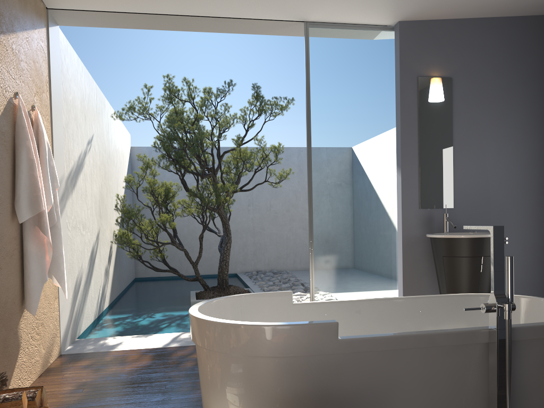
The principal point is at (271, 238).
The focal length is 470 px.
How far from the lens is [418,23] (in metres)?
4.51

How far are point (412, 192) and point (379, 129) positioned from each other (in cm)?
69

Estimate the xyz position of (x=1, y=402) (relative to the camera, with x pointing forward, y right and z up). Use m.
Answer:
(1.99, -1.15, -0.70)

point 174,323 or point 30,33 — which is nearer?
point 30,33

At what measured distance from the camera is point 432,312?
2.92 metres

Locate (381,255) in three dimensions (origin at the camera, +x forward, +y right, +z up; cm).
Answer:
(465, 108, -17)

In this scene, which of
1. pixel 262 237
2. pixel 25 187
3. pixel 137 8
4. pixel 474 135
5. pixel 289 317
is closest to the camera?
pixel 289 317

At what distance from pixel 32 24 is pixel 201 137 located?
2.49 meters

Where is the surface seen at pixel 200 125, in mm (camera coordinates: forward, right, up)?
(6750, -1026, 1615)

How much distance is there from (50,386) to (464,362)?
2.76m

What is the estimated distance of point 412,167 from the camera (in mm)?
4549

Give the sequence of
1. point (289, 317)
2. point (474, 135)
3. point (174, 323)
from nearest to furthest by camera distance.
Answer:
point (289, 317) → point (474, 135) → point (174, 323)

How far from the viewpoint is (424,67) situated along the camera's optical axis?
4538 millimetres

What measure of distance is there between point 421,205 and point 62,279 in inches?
129

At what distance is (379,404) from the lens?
201cm

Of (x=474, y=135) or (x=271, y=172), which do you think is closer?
(x=474, y=135)

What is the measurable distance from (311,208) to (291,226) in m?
5.99

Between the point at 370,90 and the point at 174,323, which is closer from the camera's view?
the point at 370,90

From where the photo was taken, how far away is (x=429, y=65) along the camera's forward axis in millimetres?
4544

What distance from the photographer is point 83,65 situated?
542 centimetres

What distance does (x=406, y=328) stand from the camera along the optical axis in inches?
114

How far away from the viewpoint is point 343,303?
2.83 m

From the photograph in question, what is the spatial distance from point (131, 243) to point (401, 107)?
11.9ft
